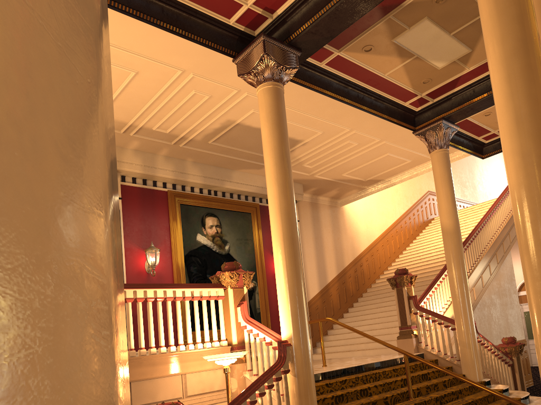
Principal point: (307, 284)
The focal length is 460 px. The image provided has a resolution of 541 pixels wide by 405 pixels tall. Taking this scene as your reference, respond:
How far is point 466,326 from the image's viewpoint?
27.7 feet

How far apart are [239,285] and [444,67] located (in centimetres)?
487

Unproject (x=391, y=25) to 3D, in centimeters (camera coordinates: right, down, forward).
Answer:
(111, -358, 633)

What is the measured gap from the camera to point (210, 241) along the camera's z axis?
10.7 m

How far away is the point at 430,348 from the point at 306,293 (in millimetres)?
4242

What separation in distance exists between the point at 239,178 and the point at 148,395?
6.83m

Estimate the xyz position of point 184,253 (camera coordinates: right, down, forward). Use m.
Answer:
(-2.72, -0.68, 10.18)

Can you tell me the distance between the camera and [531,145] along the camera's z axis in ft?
9.98

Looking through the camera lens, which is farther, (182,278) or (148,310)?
(182,278)

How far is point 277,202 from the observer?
5.73 meters

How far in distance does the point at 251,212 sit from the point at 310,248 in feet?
7.81

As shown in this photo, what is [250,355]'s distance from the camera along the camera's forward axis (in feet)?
20.9

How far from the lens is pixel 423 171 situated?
12.4 metres

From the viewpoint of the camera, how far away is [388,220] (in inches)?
640

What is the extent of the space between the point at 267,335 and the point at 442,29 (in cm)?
495

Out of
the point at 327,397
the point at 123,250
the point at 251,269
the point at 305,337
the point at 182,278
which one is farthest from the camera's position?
the point at 251,269

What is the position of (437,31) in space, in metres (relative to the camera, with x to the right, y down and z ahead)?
(1.82, -3.62, 6.59)

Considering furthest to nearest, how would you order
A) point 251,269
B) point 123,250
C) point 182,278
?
1. point 251,269
2. point 182,278
3. point 123,250

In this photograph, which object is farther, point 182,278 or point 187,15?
point 182,278

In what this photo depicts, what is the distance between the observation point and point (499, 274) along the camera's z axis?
42.4 feet

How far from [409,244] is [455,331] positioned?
8.50 meters

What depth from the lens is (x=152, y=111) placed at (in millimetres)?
7998
